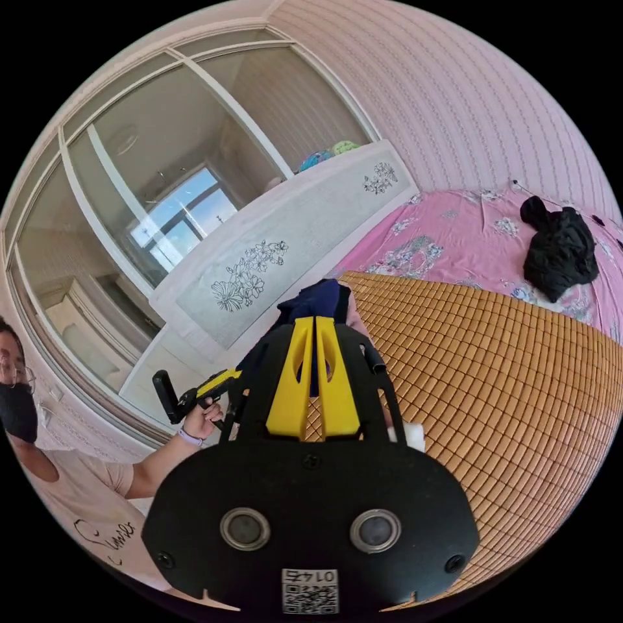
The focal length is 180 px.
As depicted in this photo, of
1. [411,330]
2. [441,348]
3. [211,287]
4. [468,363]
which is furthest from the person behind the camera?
[211,287]

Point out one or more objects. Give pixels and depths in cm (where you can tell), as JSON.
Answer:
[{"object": "shirt", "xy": [318, 300]}, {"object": "mat", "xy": [520, 389]}, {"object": "black garment", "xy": [560, 250]}, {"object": "pink floral sheet", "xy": [448, 233], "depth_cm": 54.6}]

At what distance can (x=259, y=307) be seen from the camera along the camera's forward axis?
0.750m

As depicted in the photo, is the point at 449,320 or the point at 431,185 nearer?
the point at 449,320

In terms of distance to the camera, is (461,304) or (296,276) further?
(296,276)

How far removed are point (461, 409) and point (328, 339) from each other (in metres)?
0.300

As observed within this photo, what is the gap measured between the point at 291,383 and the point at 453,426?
30.7 centimetres

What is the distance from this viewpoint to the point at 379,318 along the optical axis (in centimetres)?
47.8

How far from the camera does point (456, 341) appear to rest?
0.301 m

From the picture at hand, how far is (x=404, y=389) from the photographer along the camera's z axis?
0.309 metres

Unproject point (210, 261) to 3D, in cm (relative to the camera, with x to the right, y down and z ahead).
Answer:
(-40.0, -22.6, 65.5)

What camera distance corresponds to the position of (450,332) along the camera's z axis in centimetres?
32.2

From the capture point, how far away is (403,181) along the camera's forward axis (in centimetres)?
96.0

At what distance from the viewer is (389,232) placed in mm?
819

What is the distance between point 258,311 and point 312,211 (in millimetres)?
520

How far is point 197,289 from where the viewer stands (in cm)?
64.9

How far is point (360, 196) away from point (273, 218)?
0.512m

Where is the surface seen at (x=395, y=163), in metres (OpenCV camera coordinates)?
(0.594, -1.061, 0.915)
